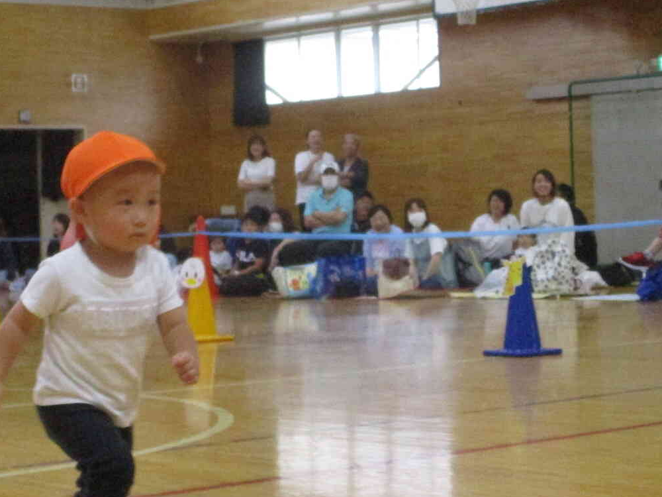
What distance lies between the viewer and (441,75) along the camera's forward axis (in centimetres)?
1859

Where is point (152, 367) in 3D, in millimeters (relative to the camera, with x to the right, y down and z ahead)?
(-1009, 672, 8605)

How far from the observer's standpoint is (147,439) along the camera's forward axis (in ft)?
18.5

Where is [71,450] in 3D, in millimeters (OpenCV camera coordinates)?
(-558, 435, 3268)

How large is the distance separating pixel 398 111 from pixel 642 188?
145 inches

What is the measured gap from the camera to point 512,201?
1764cm

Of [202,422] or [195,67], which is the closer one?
[202,422]

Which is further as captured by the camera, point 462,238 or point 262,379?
point 462,238

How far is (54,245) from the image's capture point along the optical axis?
19299 mm

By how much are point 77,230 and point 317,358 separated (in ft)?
16.3

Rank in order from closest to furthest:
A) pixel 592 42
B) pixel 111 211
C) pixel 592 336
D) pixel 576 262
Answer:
1. pixel 111 211
2. pixel 592 336
3. pixel 576 262
4. pixel 592 42

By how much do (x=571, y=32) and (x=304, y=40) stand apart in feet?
14.4

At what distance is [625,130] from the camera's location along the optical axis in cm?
1677

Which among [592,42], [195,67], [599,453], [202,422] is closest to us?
[599,453]

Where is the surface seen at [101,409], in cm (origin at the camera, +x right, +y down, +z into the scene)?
(-50, 35, 331)

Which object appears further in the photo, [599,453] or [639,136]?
[639,136]

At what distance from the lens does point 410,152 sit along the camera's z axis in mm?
18983

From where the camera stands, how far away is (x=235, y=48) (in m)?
21.3

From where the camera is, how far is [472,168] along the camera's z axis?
1828 centimetres

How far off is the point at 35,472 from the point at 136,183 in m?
2.01

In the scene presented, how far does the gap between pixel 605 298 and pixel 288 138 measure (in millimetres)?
8160

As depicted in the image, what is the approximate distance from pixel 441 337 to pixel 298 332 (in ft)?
4.04

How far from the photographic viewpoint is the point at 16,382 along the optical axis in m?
7.88
